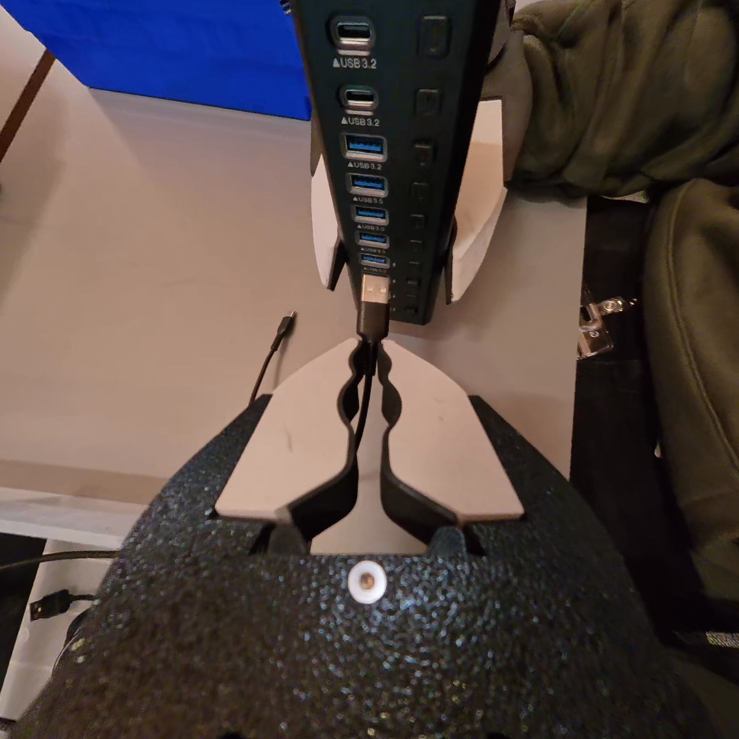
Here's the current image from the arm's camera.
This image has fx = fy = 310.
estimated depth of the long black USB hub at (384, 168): 10.7 cm
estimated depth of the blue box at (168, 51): 27.2 cm
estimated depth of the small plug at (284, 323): 25.5 cm
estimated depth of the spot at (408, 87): 8.5 cm
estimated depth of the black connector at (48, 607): 21.5 cm
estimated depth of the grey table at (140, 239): 29.2 cm
